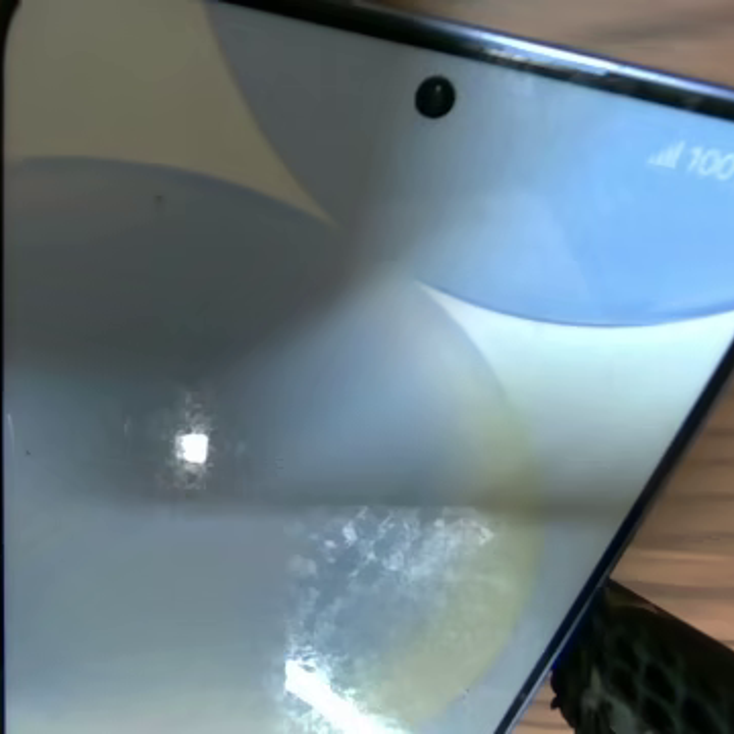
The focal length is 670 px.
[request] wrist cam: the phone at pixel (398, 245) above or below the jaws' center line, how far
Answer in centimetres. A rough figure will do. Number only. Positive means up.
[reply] +5
